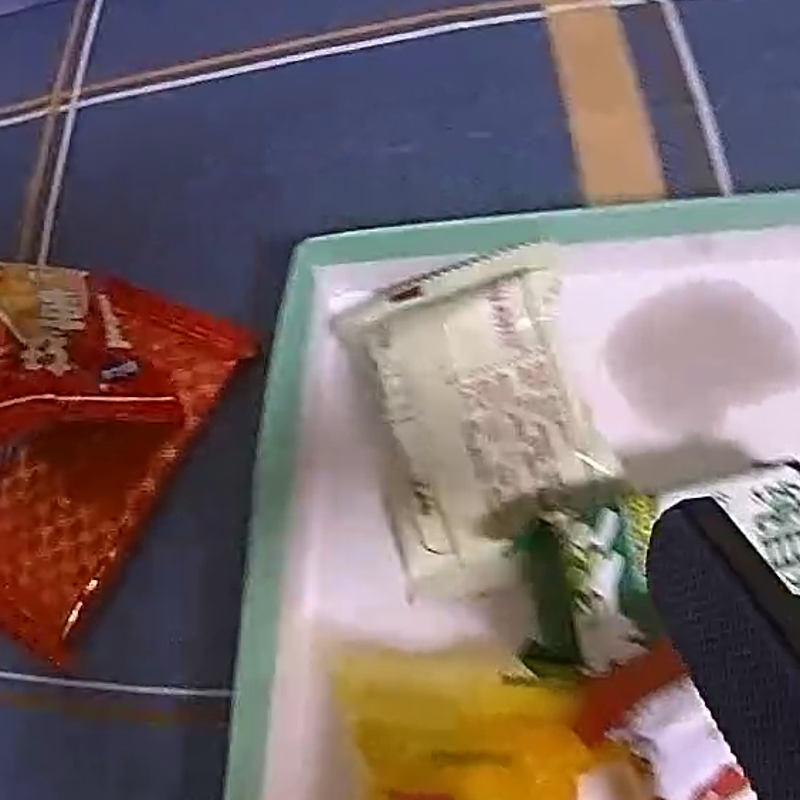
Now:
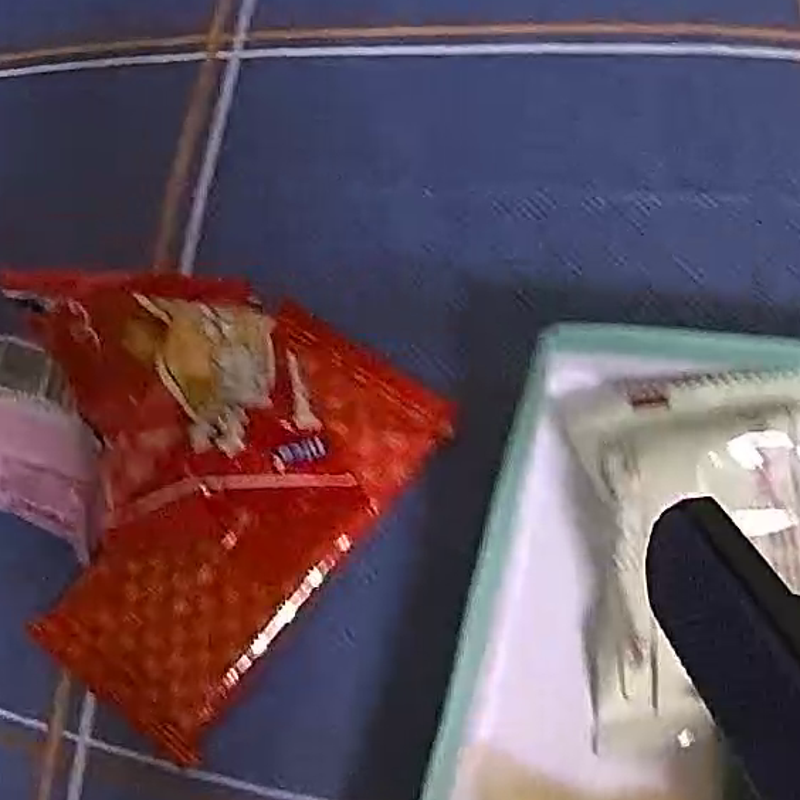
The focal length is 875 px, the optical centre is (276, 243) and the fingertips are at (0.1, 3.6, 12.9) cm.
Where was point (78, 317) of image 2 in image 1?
out of view
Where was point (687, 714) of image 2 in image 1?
[488, 555]
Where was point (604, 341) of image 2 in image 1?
[351, 244]
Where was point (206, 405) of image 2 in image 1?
[33, 333]
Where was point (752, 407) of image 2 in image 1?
[494, 279]
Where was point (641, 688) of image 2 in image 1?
[437, 534]
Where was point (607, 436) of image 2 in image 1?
[368, 325]
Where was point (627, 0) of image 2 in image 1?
[384, 3]
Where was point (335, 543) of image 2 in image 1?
[163, 454]
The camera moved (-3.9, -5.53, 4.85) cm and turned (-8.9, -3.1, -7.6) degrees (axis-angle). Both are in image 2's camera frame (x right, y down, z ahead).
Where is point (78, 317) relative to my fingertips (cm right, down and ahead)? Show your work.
Same point in image 1: out of view, so can't triangulate
Depth by eye ≈ 20.5 cm
Right of the camera = (x − centre x) × depth ÷ focal length = (78 − 276) × 20.5 ÷ 875 = -4.6 cm
Down from the camera = (y − centre y) × depth ÷ focal length = (317 − 243) × 20.5 ÷ 875 = 1.7 cm
Offset = (right, down, depth) − fingertips = (-4.6, 1.7, 20.5) − (0.1, 3.6, 12.9) = (-4.7, -1.9, 7.6) cm
Between the fingers? no
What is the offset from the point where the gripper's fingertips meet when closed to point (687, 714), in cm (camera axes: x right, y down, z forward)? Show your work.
Same point in image 1: (488, 555)
Lens distortion: too large to triangulate
Depth by eye ≈ 16.4 cm
Right of the camera ≈ 9.5 cm
Down from the camera ≈ 10.8 cm
Offset = (right, down, depth) − fingertips = (9.5, 10.8, 16.4) − (0.1, 3.6, 12.9) = (9.4, 7.2, 3.5) cm
Between the fingers? no
